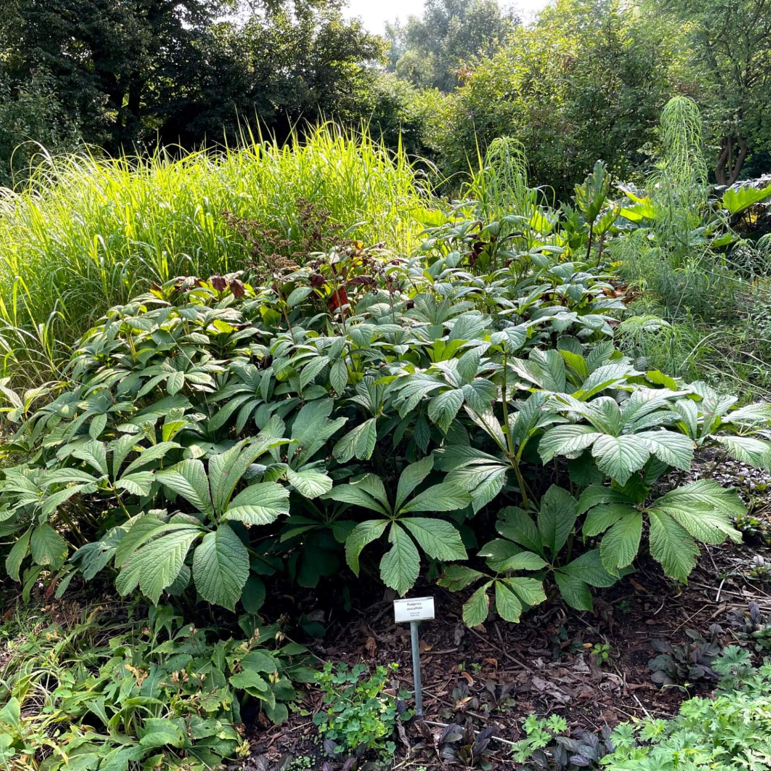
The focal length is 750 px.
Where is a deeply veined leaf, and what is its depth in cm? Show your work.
Pixel: (704, 510)
Edges: (658, 498), (741, 534)
Span in the image = sqrt((741 - 658)**2 + (534 - 498)**2) = 90 px
Actual span ~ 21.9 cm
Distance = focal length * actual span / span in the image = 750 * 21.9 / 90 = 182.5 cm
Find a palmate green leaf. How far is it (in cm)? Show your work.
Pixel: (221, 568)
Edges: (221, 524), (221, 604)
Span in the image = 604 - 524 = 80 px
Actual span ~ 19.5 cm
Distance = focal length * actual span / span in the image = 750 * 19.5 / 80 = 182.8 cm
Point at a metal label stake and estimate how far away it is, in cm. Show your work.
Pixel: (415, 617)
Edges: (413, 598), (419, 717)
Span in the image = sqrt((419 - 413)**2 + (717 - 598)**2) = 119 px
Actual span ~ 28.7 cm
Distance = focal length * actual span / span in the image = 750 * 28.7 / 119 = 180.9 cm
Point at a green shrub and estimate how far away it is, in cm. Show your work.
Pixel: (357, 708)
Edges: (330, 661), (391, 756)
Span in the image = sqrt((391 - 330)**2 + (756 - 661)**2) = 113 px
Actual span ~ 29.5 cm
Distance = focal length * actual span / span in the image = 750 * 29.5 / 113 = 195.8 cm
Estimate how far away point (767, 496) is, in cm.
258.2
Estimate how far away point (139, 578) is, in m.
1.81
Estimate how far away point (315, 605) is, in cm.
237.2
